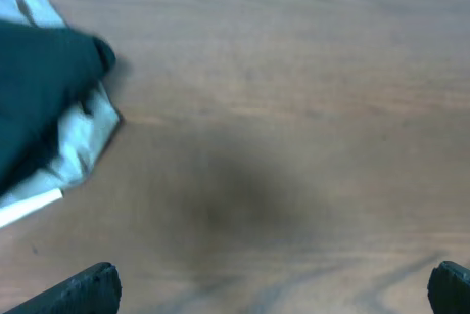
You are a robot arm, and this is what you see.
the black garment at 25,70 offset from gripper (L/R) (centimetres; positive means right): -21.5
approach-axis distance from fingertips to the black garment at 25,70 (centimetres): 21.5
